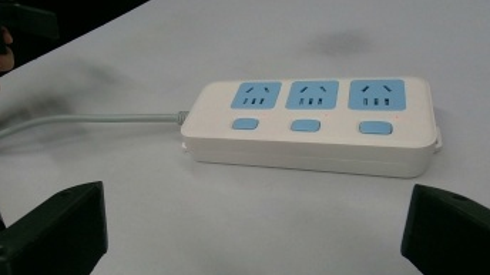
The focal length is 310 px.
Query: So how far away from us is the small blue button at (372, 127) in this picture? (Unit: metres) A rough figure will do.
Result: Roughly 0.19 metres from the viewpoint.
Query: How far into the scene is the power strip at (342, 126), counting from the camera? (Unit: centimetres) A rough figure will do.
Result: It's roughly 20 centimetres from the lens.
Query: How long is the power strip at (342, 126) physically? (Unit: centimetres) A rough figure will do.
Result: About 16 centimetres, I think.
